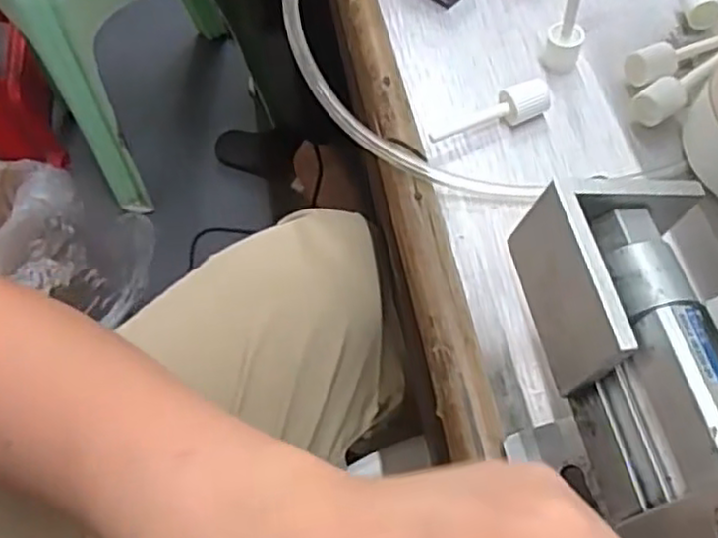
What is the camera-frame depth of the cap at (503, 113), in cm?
35.2
